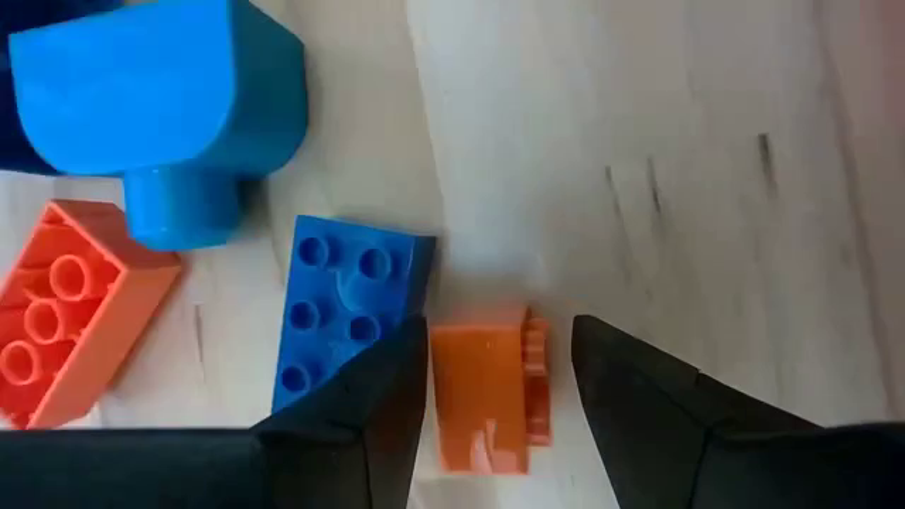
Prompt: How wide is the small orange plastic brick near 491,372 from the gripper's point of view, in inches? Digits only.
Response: 1.0

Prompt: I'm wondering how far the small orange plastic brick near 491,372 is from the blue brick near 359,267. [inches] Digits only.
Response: 1.6

